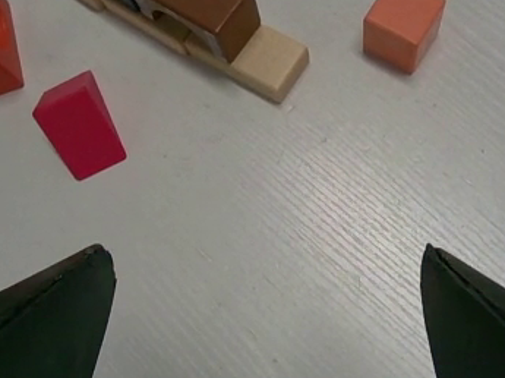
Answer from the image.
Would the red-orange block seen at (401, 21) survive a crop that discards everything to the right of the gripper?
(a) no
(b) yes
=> a
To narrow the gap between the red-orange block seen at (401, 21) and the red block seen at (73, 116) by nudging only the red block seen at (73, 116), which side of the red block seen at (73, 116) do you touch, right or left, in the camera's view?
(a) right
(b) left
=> b
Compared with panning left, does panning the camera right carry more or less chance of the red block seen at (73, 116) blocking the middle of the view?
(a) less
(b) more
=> a
